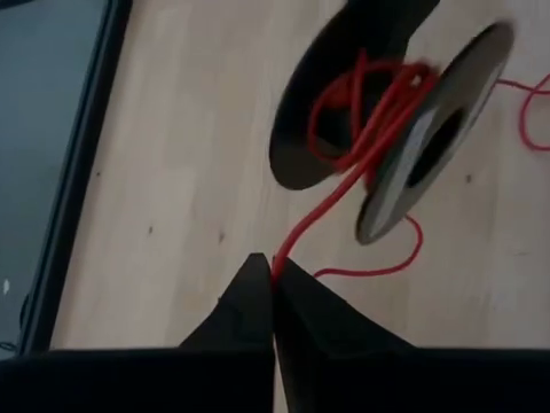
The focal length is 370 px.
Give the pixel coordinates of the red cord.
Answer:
[283,255]

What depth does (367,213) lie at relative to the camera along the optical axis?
0.322 feet

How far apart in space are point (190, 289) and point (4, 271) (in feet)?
5.405

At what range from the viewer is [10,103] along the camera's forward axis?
5.701 ft

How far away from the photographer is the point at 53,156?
1545 mm

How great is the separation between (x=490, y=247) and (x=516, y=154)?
0.059m

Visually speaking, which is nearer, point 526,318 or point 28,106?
point 526,318

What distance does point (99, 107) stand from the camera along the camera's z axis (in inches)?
14.27

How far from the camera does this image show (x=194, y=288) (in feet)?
0.953

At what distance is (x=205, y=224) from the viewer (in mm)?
301

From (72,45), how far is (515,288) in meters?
1.979

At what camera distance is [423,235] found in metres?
0.245

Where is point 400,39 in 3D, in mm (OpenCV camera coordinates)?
(36, -49, 112)

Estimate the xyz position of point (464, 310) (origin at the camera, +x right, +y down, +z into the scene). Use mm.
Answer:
(111, 61, 229)

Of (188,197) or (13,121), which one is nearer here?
(188,197)

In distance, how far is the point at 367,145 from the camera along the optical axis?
4.06 inches

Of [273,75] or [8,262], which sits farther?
[8,262]

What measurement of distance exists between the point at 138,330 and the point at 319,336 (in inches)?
10.89
